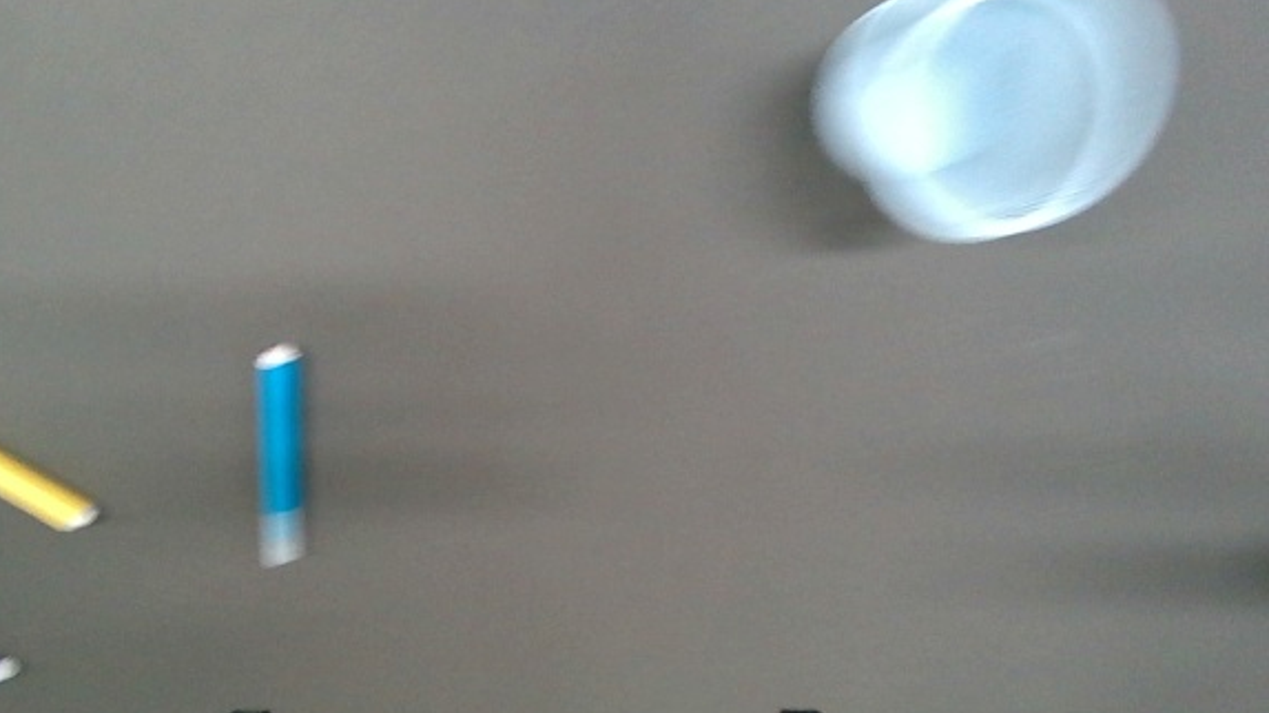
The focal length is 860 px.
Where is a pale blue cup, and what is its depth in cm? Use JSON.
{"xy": [991, 96], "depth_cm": 36.7}
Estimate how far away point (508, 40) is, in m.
0.39
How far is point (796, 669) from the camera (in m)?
0.53
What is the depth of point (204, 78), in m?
0.40
